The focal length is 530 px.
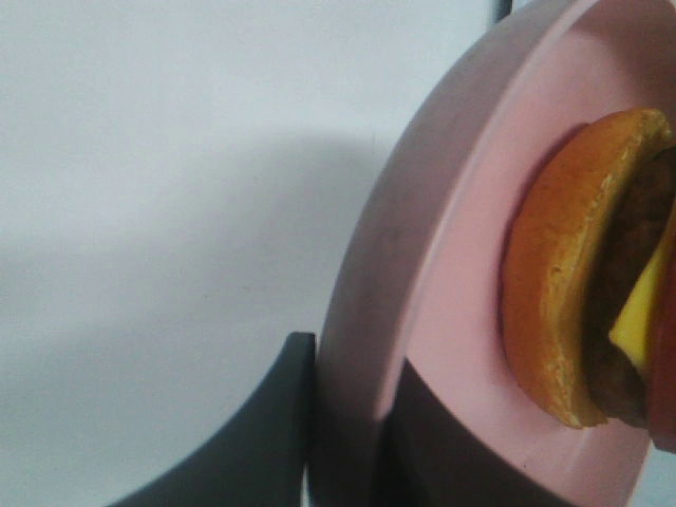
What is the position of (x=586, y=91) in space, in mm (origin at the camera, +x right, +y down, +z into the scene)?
(70, -40, 151)

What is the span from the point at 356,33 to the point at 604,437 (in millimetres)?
234

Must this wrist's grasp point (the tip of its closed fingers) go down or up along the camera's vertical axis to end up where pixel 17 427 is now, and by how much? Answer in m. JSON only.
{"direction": "down", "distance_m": 0.049}

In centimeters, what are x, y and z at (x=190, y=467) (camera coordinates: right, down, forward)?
(-1.8, 2.9, 6.5)

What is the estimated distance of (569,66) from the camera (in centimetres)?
14.3

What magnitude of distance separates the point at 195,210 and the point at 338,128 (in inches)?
3.90

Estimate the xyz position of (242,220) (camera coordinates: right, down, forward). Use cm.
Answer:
(-5.0, -0.7, 27.5)

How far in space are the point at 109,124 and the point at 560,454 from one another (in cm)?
21.5

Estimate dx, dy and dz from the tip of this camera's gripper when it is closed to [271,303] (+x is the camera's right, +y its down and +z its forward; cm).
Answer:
(-3.8, 0.8, 17.7)

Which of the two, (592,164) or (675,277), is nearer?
(675,277)

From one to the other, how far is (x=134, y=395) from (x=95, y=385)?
0.02 meters

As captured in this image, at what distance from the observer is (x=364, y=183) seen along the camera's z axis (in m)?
0.33

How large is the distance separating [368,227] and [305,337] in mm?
34

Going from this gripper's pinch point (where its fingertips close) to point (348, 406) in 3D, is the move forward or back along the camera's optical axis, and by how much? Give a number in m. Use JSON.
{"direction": "back", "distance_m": 0.037}

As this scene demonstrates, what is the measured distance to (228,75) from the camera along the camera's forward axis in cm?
25.5

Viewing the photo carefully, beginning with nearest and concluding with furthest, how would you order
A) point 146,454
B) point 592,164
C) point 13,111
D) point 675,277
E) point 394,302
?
point 394,302 < point 675,277 < point 592,164 < point 13,111 < point 146,454

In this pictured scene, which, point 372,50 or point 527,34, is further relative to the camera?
point 372,50

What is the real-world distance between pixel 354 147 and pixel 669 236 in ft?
0.69

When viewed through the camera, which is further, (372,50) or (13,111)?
(372,50)

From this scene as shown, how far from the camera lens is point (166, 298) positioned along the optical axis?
0.835 feet

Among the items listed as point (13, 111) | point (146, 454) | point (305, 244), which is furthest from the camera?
point (305, 244)

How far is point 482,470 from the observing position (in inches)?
2.69

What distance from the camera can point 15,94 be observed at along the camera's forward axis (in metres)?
0.20

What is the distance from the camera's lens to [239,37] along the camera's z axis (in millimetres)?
256

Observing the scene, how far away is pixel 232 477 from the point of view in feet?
0.21

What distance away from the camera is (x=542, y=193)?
150mm

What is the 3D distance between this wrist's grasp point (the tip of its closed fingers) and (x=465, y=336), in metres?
0.04
